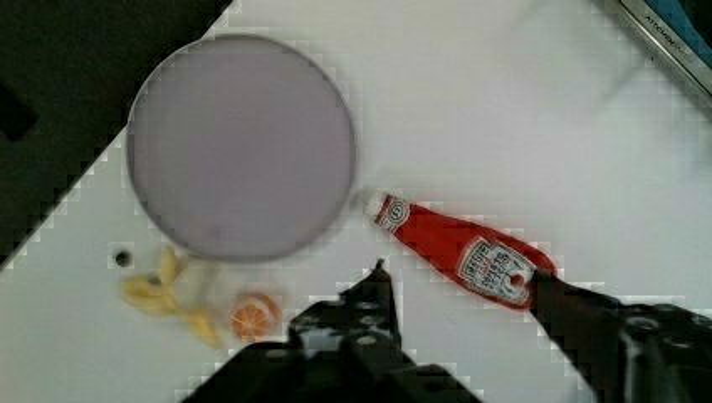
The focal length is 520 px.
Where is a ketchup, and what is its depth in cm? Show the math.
Location: (482, 257)
Edge pixels: (446, 273), (468, 222)
Span in the image = √((468 − 446)² + (273 − 222)²) = 56 px
Actual span ≈ 5.8 cm
Distance = focal length × actual span ÷ span in the image = 520 × 5.8 ÷ 56 = 53.9 cm
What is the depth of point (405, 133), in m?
0.583
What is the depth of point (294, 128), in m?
0.569
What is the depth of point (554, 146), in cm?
59.1
